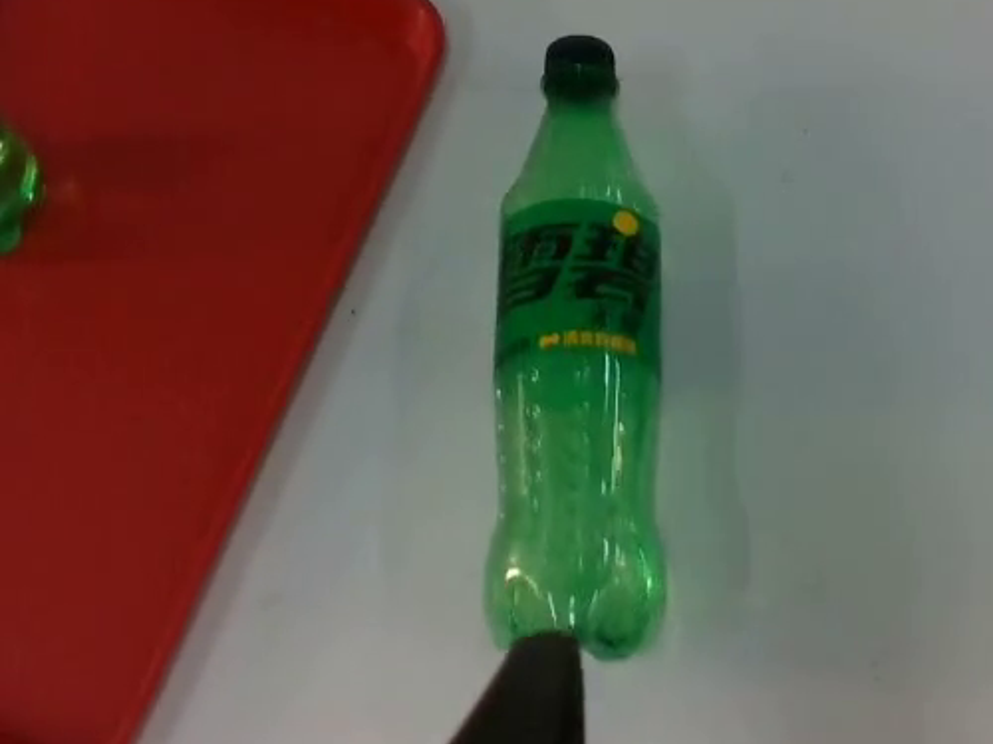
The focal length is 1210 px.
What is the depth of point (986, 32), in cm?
52.7
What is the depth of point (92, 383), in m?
0.49
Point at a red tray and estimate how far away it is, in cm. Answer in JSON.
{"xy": [219, 72], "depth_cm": 54.6}
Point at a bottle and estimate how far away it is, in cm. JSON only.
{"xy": [576, 568], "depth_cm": 40.5}
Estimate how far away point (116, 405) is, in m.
0.49
